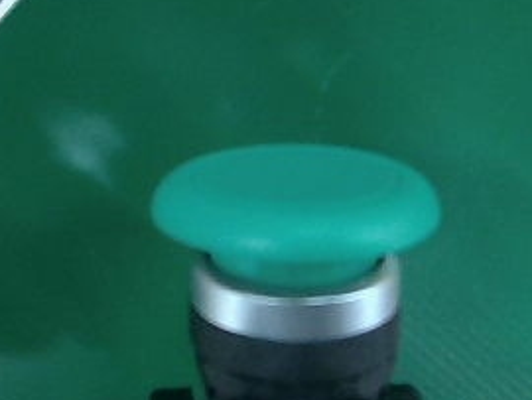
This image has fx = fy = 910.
camera range to the green button at x=304, y=219:
121 mm
the green button at x=304, y=219 longest dimension:
40 mm
